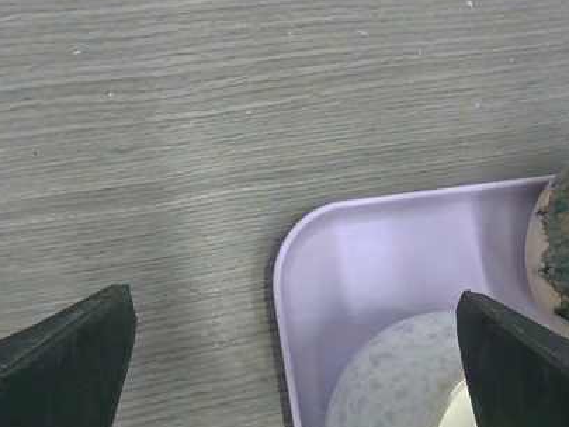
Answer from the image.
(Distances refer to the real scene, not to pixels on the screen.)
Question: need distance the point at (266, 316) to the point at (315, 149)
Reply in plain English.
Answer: My estimate is 7.7 cm.

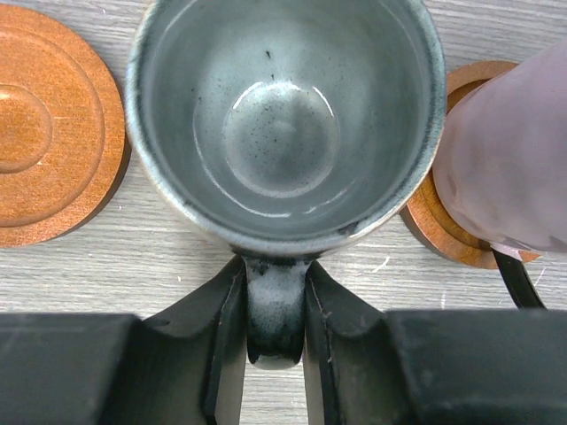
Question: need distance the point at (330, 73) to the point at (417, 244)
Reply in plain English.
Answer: My estimate is 11.0 cm.

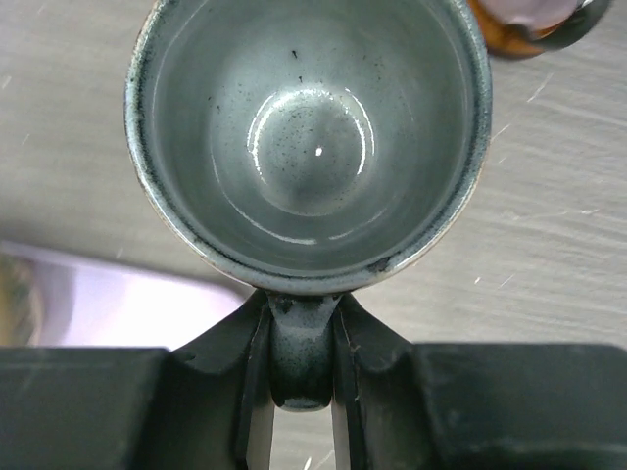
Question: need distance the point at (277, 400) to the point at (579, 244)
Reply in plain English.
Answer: My estimate is 27.6 cm.

